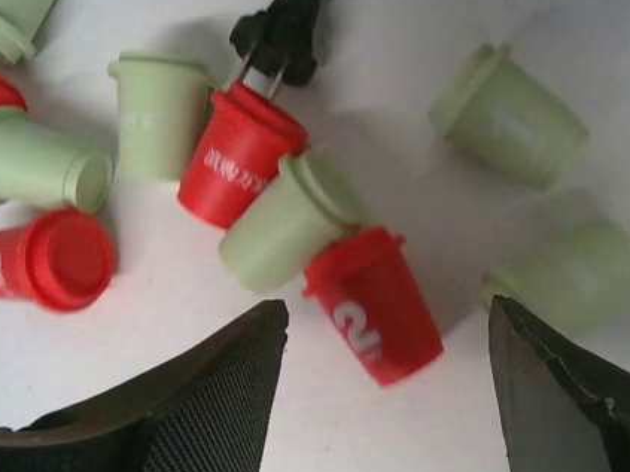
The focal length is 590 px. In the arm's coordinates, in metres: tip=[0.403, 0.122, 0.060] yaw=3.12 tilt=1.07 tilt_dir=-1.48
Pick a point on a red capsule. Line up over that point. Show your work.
Red capsule: at (371, 303)
Where the gripper would land: (383, 322)
Error right in the image ≈ -0.003 m
Error up in the image ≈ 0.005 m
Image right, in the arm's axes = (cos(yaw), sin(yaw)) = (cos(3.12), sin(3.12)) = (-1.000, 0.022)
Image up, in the arm's axes = (-sin(yaw), cos(yaw)) = (-0.022, -1.000)
Move = error right · image right + error up · image up = -0.003 · (-1.000, 0.022) + 0.005 · (-0.022, -1.000) = (0.003, -0.005) m
Goal = tip + move = (0.403, 0.122) + (0.003, -0.005) = (0.406, 0.117) m
Length of the move = √(0.003² + (-0.005)²) = 0.006 m
Lined up to begin with (within 0.02 m)? 0.006 < 0.02, so yes
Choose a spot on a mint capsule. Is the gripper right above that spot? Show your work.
Mint capsule: at (286, 219)
Where the gripper would land: (383, 322)
Error right in the image ≈ -0.030 m
Error up in the image ≈ 0.031 m
Image right, in the arm's axes = (cos(yaw), sin(yaw)) = (cos(3.12), sin(3.12)) = (-1.000, 0.022)
Image up, in the arm's axes = (-sin(yaw), cos(yaw)) = (-0.022, -1.000)
Move = error right · image right + error up · image up = -0.030 · (-1.000, 0.022) + 0.031 · (-0.022, -1.000) = (0.029, -0.032) m
Goal = tip + move = (0.403, 0.122) + (0.029, -0.032) = (0.432, 0.090) m
Length of the move = √(0.029² + (-0.032)²) = 0.043 m
Lined up (within 0.02 m)? 0.043 ≥ 0.02, so no
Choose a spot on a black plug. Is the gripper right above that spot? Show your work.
Black plug: at (277, 26)
Where the gripper would land: (383, 322)
Error right in the image ≈ -0.036 m
Error up in the image ≈ 0.099 m
Image right, in the arm's axes = (cos(yaw), sin(yaw)) = (cos(3.12), sin(3.12)) = (-1.000, 0.022)
Image up, in the arm's axes = (-sin(yaw), cos(yaw)) = (-0.022, -1.000)
Move = error right · image right + error up · image up = -0.036 · (-1.000, 0.022) + 0.099 · (-0.022, -1.000) = (0.034, -0.100) m
Goal = tip + move = (0.403, 0.122) + (0.034, -0.100) = (0.437, 0.022) m
Length of the move = √(0.034² + (-0.100)²) = 0.106 m
Lined up (within 0.02 m)? 0.106 ≥ 0.02, so no
